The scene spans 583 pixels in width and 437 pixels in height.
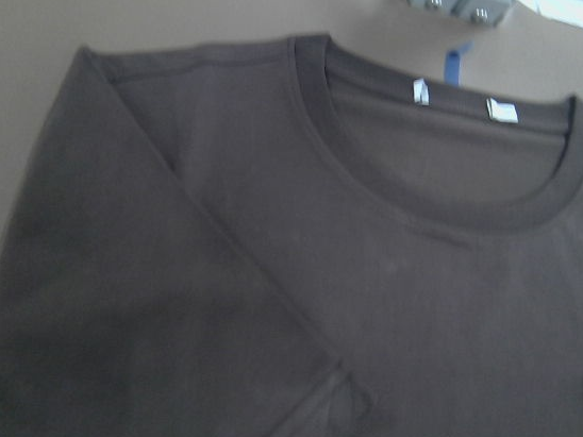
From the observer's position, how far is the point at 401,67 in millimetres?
299

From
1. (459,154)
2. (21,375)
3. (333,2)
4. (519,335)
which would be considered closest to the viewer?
(21,375)

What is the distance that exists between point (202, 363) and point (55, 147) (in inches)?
4.76

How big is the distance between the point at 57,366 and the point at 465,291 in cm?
19.1

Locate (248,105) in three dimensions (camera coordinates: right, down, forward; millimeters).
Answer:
(-23, -60, 265)

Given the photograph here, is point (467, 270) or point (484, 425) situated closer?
point (484, 425)

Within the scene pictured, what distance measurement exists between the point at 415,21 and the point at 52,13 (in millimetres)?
211

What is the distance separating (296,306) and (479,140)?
0.153 m

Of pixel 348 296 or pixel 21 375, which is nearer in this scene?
pixel 21 375

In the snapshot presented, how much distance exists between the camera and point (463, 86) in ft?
0.996

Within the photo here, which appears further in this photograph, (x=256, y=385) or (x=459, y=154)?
(x=459, y=154)

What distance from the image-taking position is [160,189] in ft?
0.777

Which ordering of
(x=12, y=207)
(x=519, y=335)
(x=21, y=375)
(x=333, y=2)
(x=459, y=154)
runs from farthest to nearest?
(x=333, y=2)
(x=459, y=154)
(x=519, y=335)
(x=12, y=207)
(x=21, y=375)

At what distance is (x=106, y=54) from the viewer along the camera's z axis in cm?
25.8

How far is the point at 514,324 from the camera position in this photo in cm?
25.1

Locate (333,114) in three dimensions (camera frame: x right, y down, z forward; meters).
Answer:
(0.023, -0.058, 0.275)

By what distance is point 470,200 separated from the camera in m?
0.274

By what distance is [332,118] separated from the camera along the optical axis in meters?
0.274

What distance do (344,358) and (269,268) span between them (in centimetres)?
5.4

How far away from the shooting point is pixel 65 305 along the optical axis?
0.685 ft

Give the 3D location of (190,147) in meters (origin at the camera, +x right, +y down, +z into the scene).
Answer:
(-0.050, -0.036, 0.249)

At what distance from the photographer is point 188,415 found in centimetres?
20.3

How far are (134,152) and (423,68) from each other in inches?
7.05
